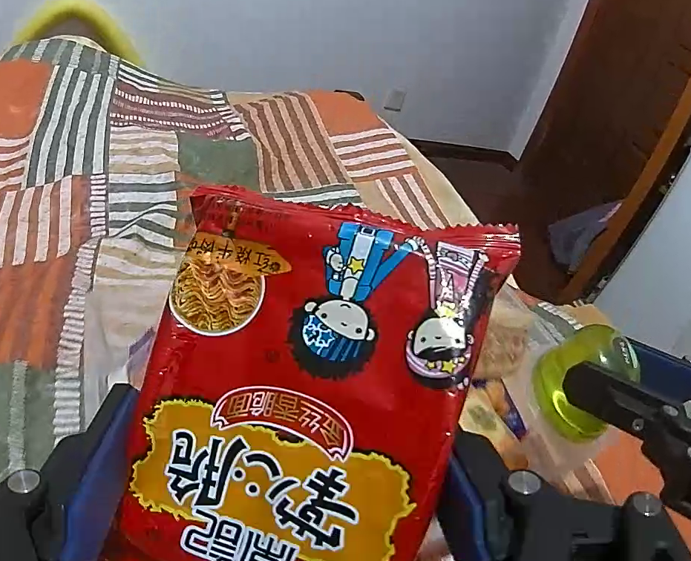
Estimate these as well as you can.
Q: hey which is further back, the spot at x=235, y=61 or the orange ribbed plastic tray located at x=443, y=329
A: I can't answer that: there isn't an orange ribbed plastic tray in the photo.
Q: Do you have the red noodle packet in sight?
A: yes
